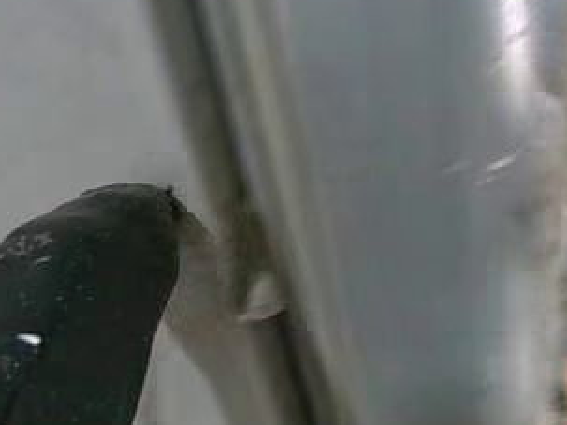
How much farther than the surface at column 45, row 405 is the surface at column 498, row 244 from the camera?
1.1 inches, approximately.
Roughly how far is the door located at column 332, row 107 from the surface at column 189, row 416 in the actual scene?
approx 2.7 inches
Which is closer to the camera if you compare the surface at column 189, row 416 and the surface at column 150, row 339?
The surface at column 150, row 339 is in front.
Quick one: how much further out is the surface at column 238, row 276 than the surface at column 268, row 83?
It's 1.0 inches deeper.
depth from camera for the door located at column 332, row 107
Its depth is about 3.3 inches.
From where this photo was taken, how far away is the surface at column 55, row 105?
3.9 inches from the camera.
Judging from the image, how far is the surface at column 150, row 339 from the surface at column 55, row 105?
roughly 1.3 inches
